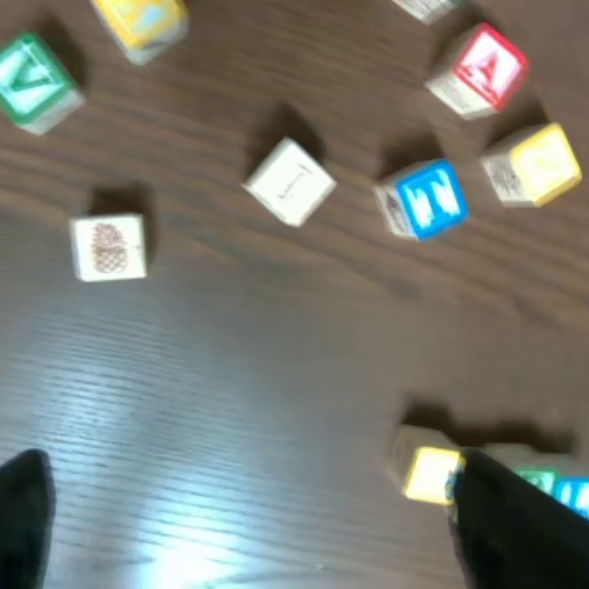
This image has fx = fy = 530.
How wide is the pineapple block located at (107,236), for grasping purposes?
about 3.3 centimetres

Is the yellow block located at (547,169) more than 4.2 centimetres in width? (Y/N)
N

